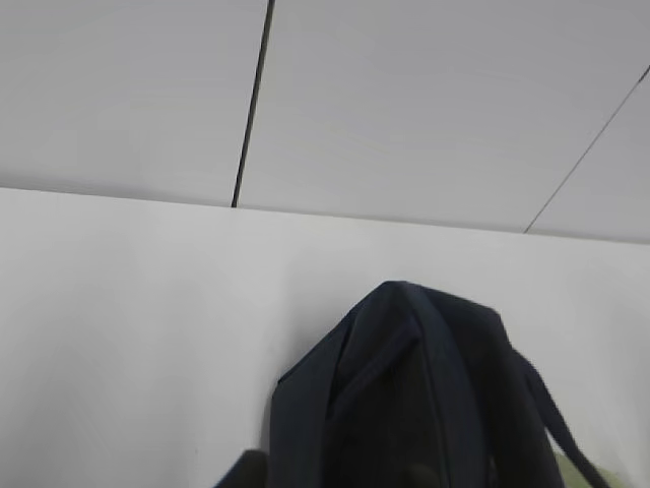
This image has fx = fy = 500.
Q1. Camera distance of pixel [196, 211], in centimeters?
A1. 47

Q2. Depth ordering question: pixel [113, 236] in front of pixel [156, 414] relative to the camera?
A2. Nope.

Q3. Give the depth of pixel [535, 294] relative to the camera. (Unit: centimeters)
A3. 50

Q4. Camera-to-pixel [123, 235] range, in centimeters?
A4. 43

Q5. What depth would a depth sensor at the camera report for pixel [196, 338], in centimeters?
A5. 40

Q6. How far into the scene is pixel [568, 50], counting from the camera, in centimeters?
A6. 41

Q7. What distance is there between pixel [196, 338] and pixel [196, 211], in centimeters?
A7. 13

